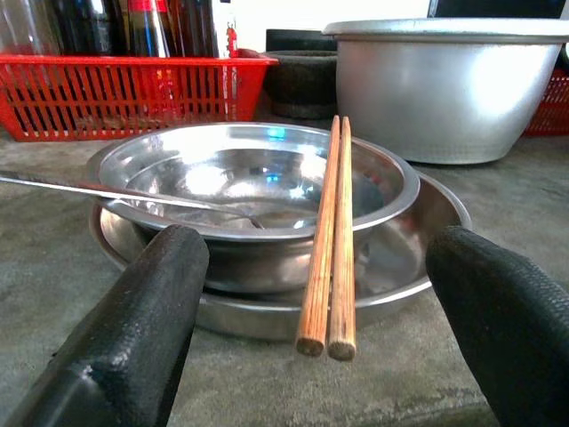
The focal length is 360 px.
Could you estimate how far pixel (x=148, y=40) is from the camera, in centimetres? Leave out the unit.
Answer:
37
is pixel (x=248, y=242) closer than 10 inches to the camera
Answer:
yes
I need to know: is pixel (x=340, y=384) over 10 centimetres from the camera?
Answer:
yes
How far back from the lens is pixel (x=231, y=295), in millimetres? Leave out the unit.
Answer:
146
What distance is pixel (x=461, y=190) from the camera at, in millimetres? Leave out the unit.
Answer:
291
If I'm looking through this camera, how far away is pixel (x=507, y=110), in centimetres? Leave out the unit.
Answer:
31
